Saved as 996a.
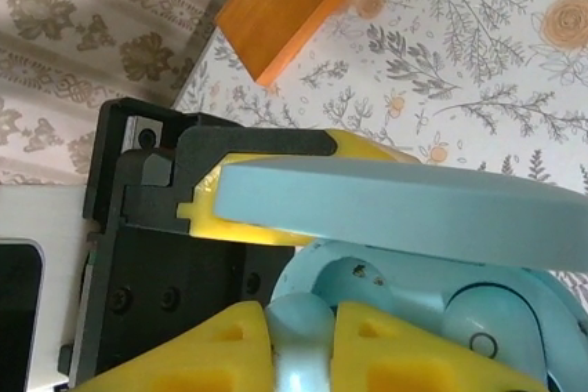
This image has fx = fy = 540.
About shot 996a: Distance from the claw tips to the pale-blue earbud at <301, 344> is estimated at 11 millimetres.
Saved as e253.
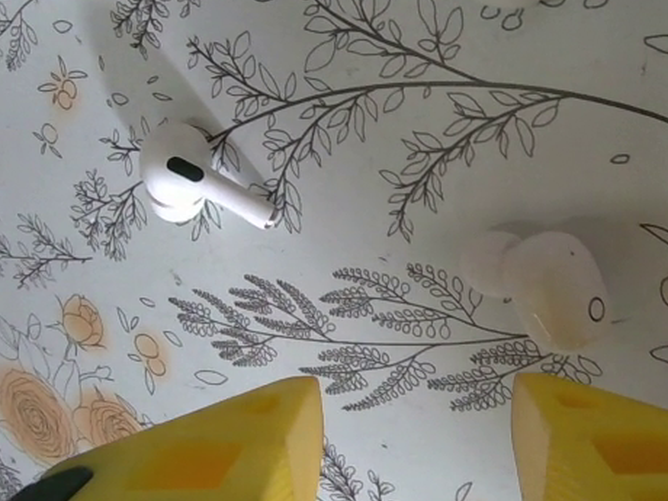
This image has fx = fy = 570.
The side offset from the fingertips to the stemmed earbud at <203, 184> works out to 44 millimetres to the left.
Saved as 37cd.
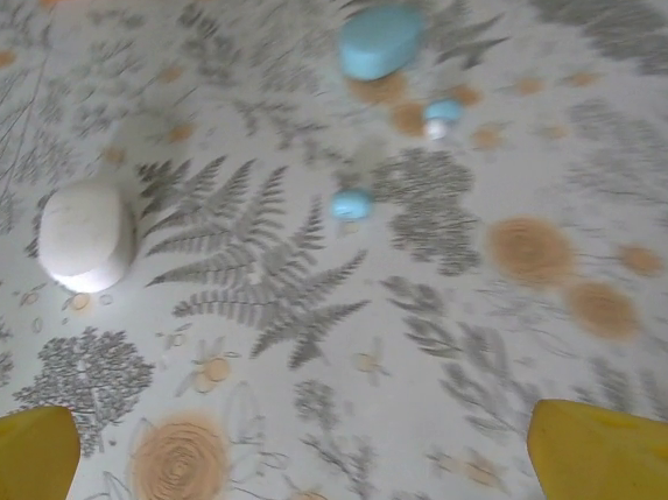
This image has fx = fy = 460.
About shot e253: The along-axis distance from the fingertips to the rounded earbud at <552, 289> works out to 13 millimetres.
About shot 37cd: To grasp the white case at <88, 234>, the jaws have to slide left.
